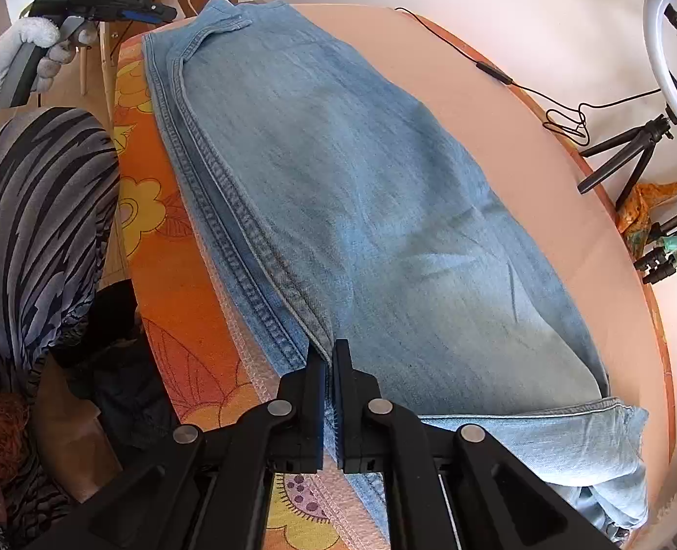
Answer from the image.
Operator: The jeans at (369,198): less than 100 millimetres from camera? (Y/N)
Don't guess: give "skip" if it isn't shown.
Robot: N
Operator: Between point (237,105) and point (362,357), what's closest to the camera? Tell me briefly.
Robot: Point (362,357), it seems.
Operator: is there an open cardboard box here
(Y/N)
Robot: N
